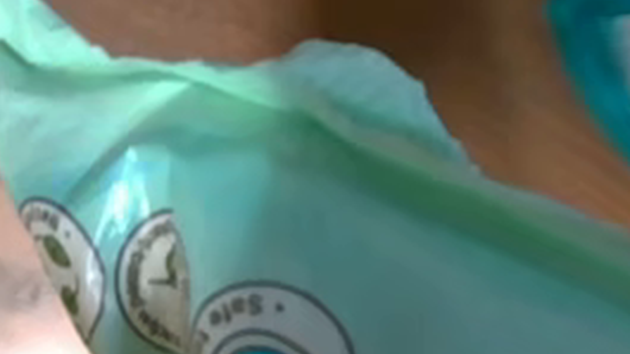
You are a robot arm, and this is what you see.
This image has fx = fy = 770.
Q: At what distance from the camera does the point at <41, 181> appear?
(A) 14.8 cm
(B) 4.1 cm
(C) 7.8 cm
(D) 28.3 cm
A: (C)
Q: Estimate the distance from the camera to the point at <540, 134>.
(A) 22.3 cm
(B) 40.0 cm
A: (A)
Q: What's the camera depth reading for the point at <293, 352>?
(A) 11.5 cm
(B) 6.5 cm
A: (B)
